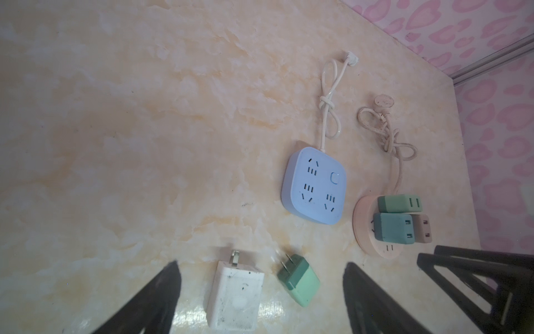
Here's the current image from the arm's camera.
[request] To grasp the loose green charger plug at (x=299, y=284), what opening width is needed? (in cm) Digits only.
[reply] 4.3
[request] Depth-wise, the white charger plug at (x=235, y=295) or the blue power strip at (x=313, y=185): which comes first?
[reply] white charger plug
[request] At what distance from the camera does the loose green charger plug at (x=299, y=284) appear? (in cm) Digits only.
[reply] 24.2
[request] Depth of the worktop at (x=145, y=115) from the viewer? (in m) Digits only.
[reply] 0.230
